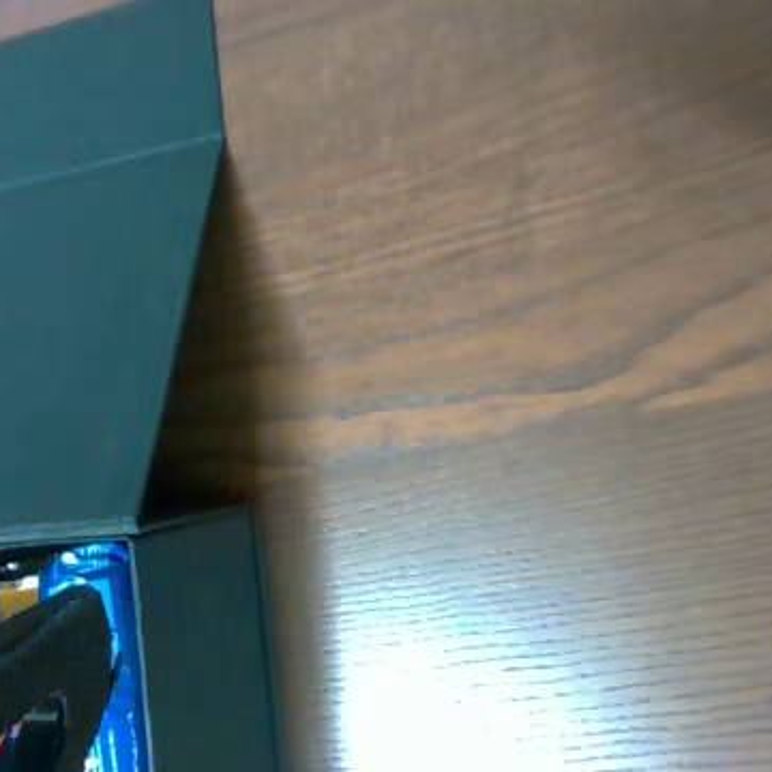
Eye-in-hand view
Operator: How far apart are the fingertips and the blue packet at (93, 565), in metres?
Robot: That's about 0.186 metres.
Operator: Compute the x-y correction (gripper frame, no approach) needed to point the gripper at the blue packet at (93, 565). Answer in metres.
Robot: The gripper should go 0.118 metres to the left and 0.084 metres down.
